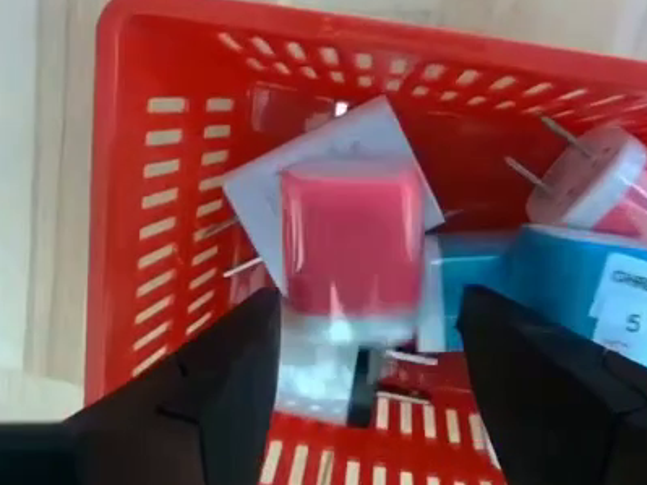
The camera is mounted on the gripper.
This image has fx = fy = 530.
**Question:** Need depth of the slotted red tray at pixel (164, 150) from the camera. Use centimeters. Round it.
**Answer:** 12 cm

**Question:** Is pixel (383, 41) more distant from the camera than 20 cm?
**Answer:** no

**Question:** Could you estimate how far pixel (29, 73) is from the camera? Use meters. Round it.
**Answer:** 0.16 m

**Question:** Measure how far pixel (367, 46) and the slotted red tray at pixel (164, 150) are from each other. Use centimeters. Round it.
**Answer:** 5 cm

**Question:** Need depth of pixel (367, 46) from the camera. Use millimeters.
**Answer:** 99 mm

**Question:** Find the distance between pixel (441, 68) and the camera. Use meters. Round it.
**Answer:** 0.10 m

